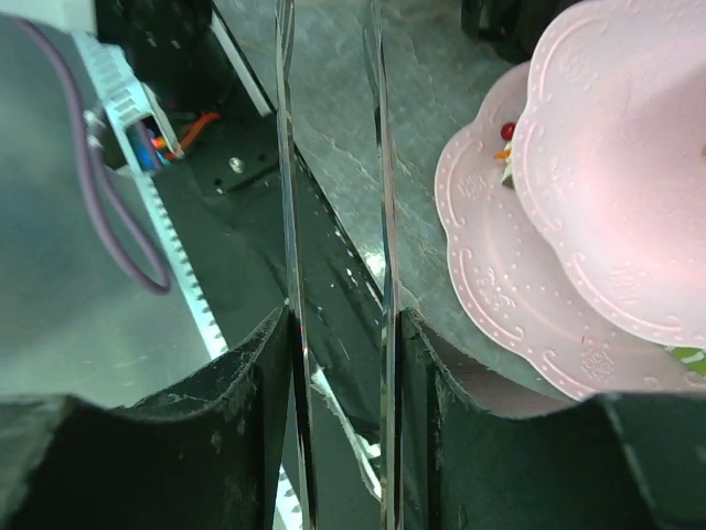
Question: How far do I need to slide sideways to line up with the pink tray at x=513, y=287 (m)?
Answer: That's 0.116 metres to the right.

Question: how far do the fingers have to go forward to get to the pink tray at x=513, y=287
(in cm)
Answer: The pink tray at x=513, y=287 is 9.6 centimetres ahead.

